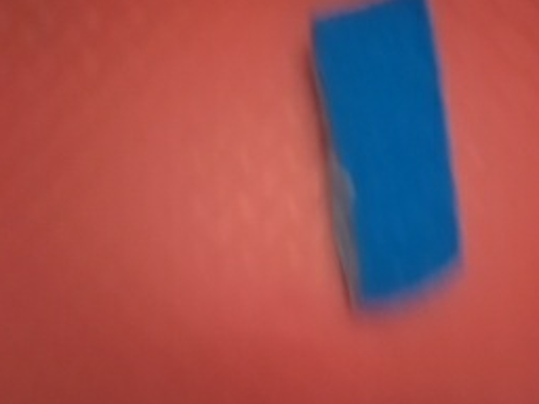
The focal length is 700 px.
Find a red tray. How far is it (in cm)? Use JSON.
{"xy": [20, 230], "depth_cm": 17.1}
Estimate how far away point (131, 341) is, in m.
0.172
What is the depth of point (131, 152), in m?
0.173
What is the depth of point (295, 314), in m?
0.175
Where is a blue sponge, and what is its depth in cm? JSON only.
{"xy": [394, 198], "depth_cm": 15.4}
